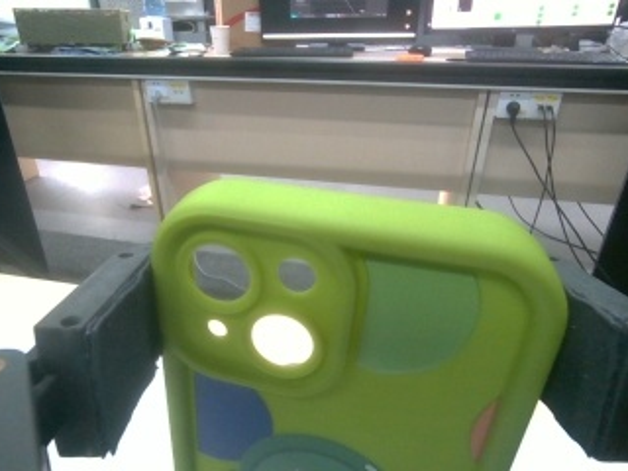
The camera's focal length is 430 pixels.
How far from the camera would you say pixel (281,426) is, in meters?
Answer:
About 0.091 m.
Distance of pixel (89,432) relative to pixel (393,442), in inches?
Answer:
About 2.3 in.
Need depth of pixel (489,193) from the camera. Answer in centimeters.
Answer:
About 149.5 cm.
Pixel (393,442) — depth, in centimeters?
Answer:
About 8.9 cm.
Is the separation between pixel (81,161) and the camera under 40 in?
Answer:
No.
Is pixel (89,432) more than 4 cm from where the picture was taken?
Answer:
Yes.
